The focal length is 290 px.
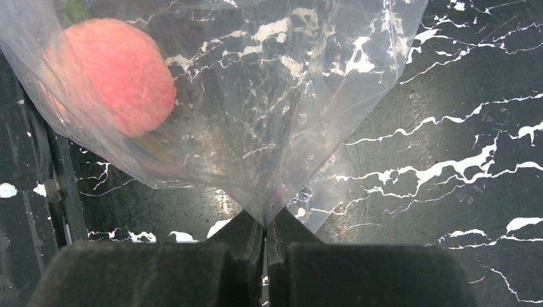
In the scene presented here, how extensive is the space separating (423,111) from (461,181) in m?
0.061

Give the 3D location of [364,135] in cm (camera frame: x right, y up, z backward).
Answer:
(7.1, 1.4, -22.1)

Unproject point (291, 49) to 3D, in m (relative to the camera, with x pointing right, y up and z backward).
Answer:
(0.014, 0.077, -0.215)

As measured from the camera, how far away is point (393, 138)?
8.67 inches

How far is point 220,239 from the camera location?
0.082 metres

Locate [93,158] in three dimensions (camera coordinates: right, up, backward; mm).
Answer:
(-144, -4, -232)

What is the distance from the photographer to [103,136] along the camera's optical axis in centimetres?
21.1

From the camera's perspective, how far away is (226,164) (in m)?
0.221

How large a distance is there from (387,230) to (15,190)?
0.307m

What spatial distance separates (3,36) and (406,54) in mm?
312

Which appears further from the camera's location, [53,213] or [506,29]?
[53,213]

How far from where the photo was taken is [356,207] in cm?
22.4

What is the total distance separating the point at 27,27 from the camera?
21.1 centimetres

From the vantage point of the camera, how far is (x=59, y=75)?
0.202 meters

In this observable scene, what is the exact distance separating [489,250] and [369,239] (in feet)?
0.303

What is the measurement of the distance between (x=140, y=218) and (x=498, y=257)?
0.927 ft

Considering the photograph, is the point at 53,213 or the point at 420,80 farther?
the point at 53,213

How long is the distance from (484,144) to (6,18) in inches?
14.76

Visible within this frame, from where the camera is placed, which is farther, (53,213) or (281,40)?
(53,213)

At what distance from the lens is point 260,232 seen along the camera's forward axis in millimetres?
90

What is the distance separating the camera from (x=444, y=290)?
0.102ft
